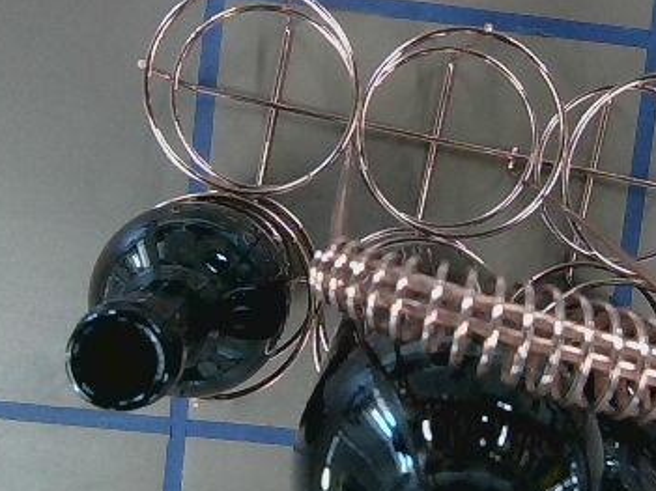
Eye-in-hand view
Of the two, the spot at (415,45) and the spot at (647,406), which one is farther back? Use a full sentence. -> Between the spot at (415,45) and the spot at (647,406), the one lying at greater depth is the spot at (415,45).
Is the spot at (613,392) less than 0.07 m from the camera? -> no
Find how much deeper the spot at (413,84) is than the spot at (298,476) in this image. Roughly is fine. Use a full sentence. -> The spot at (413,84) is farther from the camera than the spot at (298,476) by 0.26 m.
